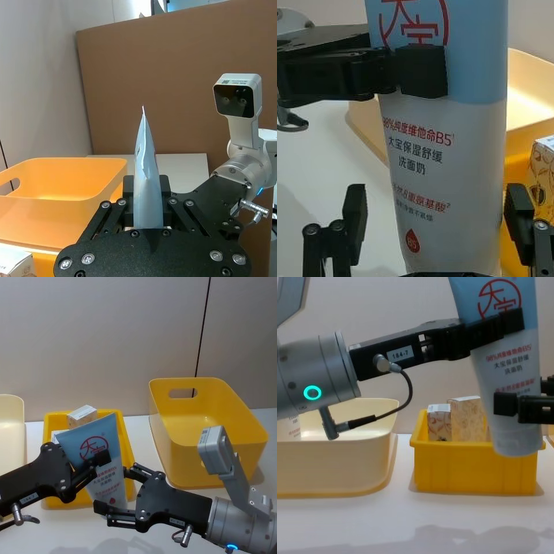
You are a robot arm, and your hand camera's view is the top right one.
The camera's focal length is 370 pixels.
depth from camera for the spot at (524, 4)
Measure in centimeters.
65 centimeters

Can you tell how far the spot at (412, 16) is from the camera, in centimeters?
15 centimeters

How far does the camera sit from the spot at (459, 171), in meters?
0.14 meters

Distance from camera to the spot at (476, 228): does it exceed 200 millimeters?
no

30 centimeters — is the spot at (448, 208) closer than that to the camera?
yes

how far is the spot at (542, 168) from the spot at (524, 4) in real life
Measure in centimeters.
42 centimeters

